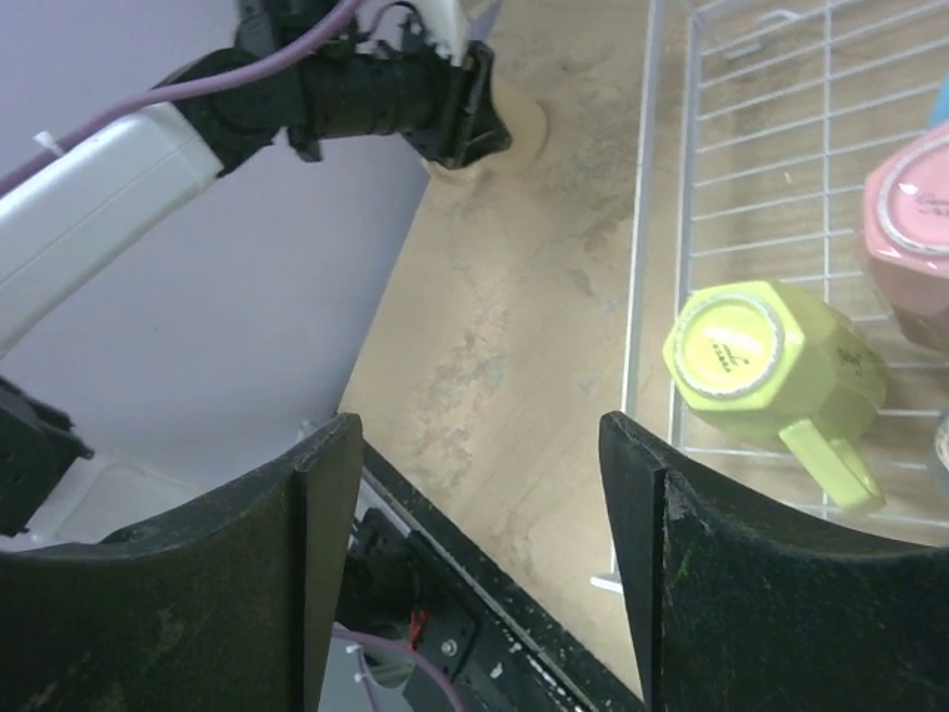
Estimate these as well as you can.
With a gradient filter shading the upper part of the frame, which of the pink cup at (912, 223) or the lime green cup at (756, 358) receives heavier shading? -> the pink cup
In this photo, which edge of the pink cup at (912, 223) faces toward the lime green cup at (756, 358): left or right? -> left
Taking leftward in the camera view as positive, is the sideways position of the lime green cup at (756, 358) minus that of the gripper negative or positive? -> negative
